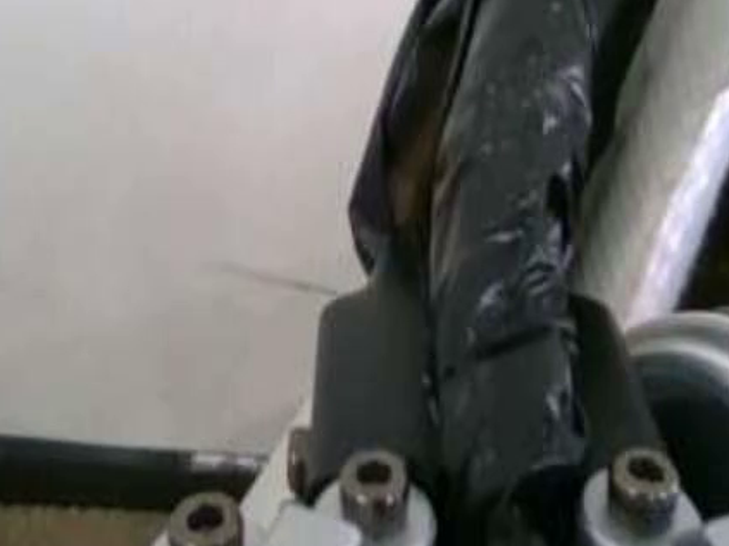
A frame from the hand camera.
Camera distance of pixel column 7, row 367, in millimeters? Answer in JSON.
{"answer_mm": 446}
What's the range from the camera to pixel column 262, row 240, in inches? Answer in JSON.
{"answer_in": 16.6}
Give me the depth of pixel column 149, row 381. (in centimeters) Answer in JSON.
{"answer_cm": 48.4}
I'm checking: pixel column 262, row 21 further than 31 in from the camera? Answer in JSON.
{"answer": false}
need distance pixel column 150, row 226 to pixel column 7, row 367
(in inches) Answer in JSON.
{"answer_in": 4.5}
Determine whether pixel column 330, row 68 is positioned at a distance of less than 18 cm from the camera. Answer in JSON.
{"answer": false}
